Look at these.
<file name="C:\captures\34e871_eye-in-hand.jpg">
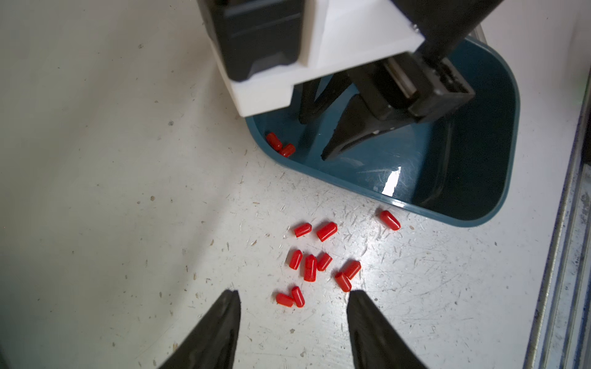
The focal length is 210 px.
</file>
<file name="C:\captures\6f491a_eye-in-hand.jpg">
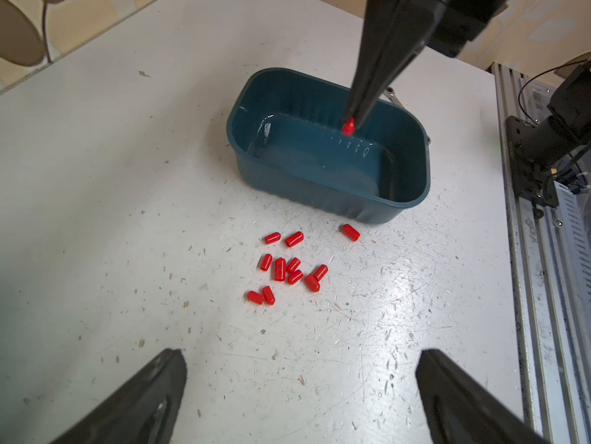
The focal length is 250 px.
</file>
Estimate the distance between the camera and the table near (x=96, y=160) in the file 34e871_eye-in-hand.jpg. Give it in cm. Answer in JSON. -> {"result_cm": 19.3}
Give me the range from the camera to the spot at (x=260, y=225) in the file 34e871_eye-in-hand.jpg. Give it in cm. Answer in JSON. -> {"result_cm": 21.0}
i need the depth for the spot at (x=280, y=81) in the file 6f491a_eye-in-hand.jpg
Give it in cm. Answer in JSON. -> {"result_cm": 35.1}
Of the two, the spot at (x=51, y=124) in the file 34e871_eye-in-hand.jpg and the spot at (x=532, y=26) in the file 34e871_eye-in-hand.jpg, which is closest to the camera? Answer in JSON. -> {"result": "spot at (x=51, y=124) in the file 34e871_eye-in-hand.jpg"}
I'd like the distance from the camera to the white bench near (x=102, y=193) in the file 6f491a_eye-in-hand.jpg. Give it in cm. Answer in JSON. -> {"result_cm": 28.6}
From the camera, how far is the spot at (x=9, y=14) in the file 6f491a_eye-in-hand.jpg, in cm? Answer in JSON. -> {"result_cm": 32.8}
